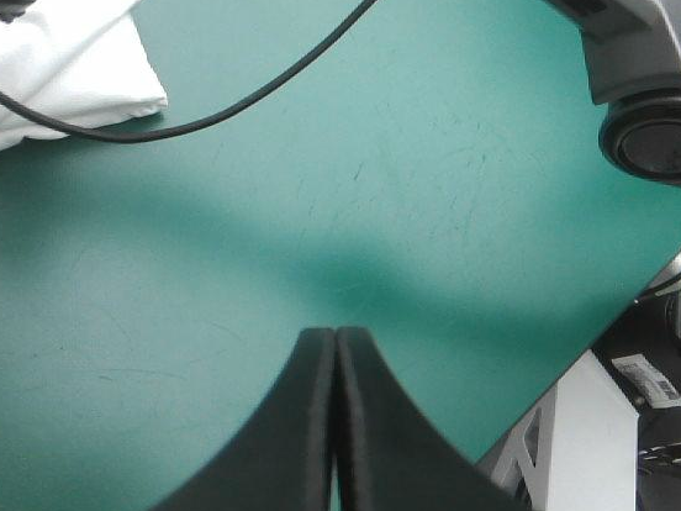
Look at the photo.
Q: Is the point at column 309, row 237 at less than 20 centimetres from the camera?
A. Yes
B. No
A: B
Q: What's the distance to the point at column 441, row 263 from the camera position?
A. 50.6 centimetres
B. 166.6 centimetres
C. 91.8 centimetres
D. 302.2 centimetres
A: A
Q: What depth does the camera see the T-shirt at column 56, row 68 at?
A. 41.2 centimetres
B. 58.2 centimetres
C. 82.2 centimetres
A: A
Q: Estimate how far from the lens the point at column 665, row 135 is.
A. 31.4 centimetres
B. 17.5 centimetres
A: A
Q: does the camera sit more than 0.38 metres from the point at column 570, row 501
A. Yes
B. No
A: A
